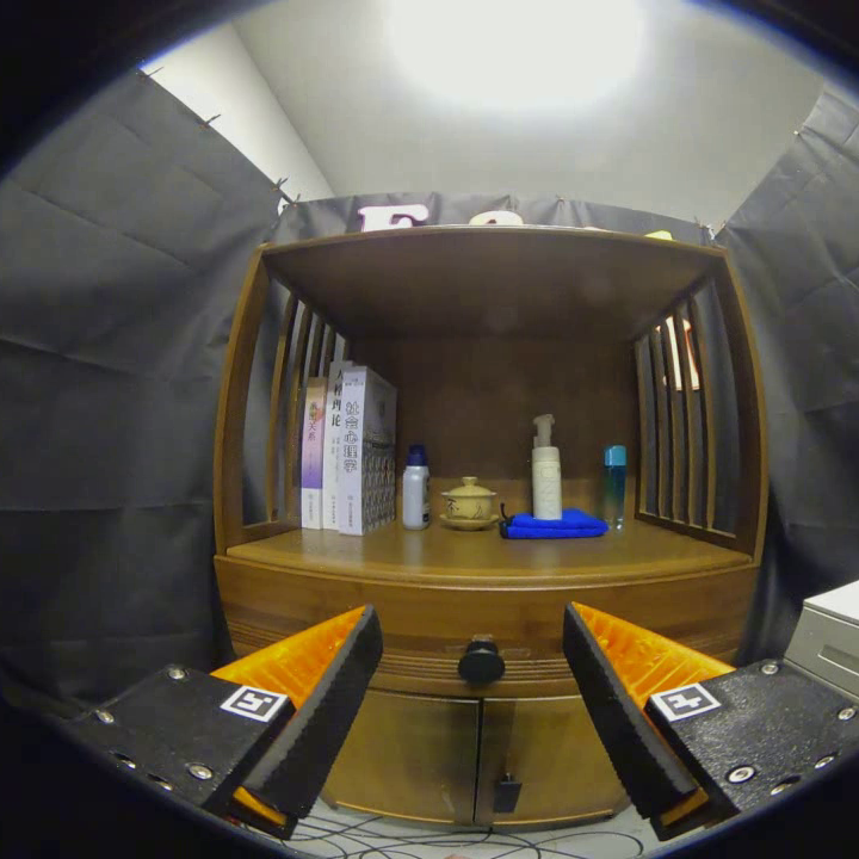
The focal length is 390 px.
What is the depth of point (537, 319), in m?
0.58
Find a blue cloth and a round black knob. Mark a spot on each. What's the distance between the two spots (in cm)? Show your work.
Blue cloth: at (521, 526), depth ≈ 49.8 cm
Round black knob: at (479, 666), depth ≈ 25.7 cm
Difference in the image plane ≈ 9.6 cm
Depth difference = 49.8 − 25.7 = 24.1 cm
Straight-line distance = √(difference in the image plane² + depth difference²) = √(9.6² + 24.1²) = 25.9 cm
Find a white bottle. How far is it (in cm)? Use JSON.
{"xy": [542, 457], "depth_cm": 58.5}
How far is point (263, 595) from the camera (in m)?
0.30
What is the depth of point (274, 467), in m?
0.44
